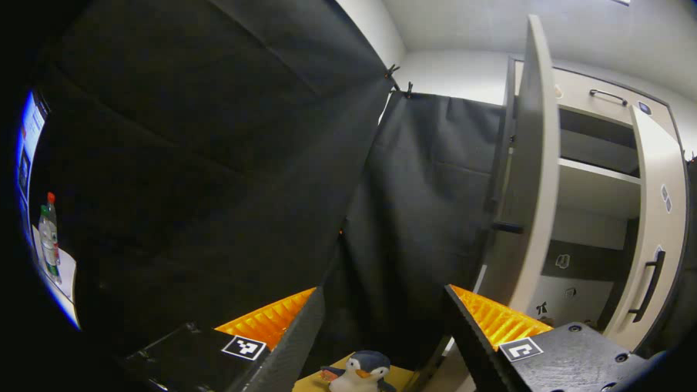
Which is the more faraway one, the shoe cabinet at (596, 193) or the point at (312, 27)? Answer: point at (312, 27)
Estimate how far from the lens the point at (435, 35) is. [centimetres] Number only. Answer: 183.8
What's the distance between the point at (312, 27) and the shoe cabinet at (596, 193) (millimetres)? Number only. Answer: 1001
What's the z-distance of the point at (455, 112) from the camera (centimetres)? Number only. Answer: 99.6
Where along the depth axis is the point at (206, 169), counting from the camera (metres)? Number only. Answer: 0.560
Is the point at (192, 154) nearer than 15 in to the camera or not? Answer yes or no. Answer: no
